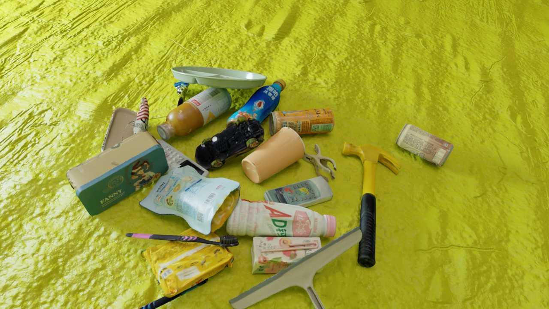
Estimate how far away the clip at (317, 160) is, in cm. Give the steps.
Edges: (305, 152), (328, 180)
Actual size ≈ 7.8 cm
Size in the image = √((328 − 305)² + (180 − 152)²) = 36 px
Focal length ≈ 390 px
Depth = focal length × actual size / size in the image = 390 × 7.8 / 36 = 84.5 cm
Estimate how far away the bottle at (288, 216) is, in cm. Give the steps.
Edges: (228, 218), (336, 222)
Actual size ≈ 19.7 cm
Size in the image = √((336 − 228)² + (222 − 218)²) = 108 px
Depth = focal length × actual size / size in the image = 390 × 19.7 / 108 = 71.1 cm
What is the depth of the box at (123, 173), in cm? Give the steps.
Edges: (77, 196), (162, 147)
Actual size ≈ 18.3 cm
Size in the image = √((162 − 77)² + (196 − 147)²) = 98 px
Depth = focal length × actual size / size in the image = 390 × 18.3 / 98 = 72.8 cm
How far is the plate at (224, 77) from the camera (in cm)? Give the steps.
Edges: (172, 72), (265, 81)
Actual size ≈ 22.6 cm
Size in the image = √((265 − 172)² + (81 − 72)²) = 93 px
Depth = focal length × actual size / size in the image = 390 × 22.6 / 93 = 94.8 cm
